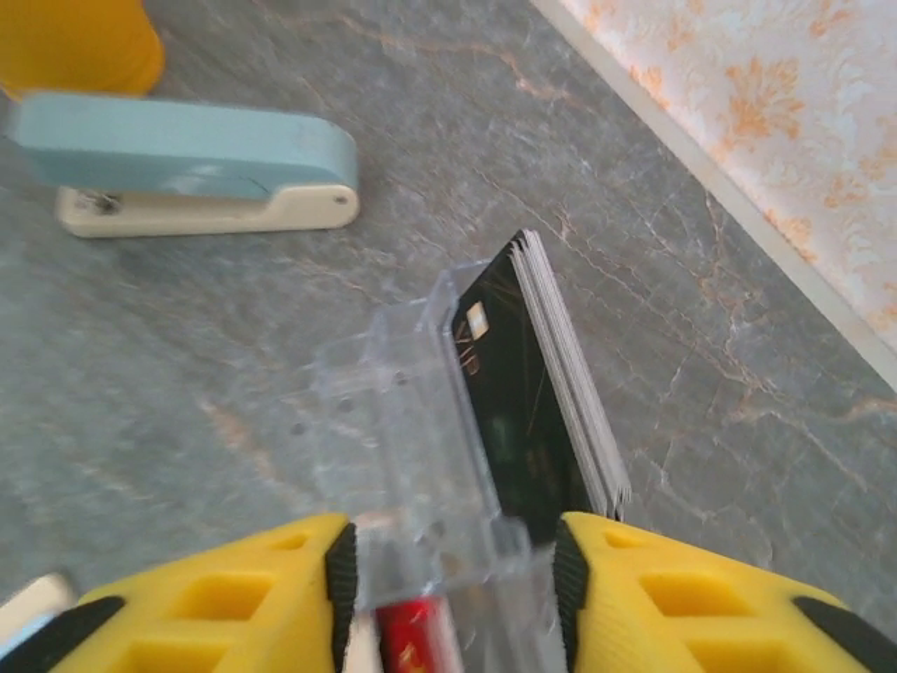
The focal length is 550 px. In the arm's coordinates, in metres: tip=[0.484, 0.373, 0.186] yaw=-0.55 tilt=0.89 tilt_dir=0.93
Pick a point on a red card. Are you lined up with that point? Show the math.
Red card: at (414, 638)
Going straight down, the gripper lands at: (416, 566)
Error right in the image ≈ -0.002 m
Error up in the image ≈ -0.024 m
Image right, in the arm's axes = (cos(yaw), sin(yaw)) = (cos(-0.55), sin(-0.55)) = (0.853, -0.523)
Image up, in the arm's axes = (-sin(yaw), cos(yaw)) = (0.523, 0.853)
Move = error right × image right + error up × image up = -0.002 × (0.853, -0.523) + (-0.024) × (0.523, 0.853) = (-0.014, -0.019) m
New position = tip + move = (0.484, 0.373) + (-0.014, -0.019) = (0.470, 0.354) m
Length of the move = √((-0.014)² + (-0.019)²) = 0.024 m
Lined up (within 0.02 m)? 0.024 ≥ 0.02, so no
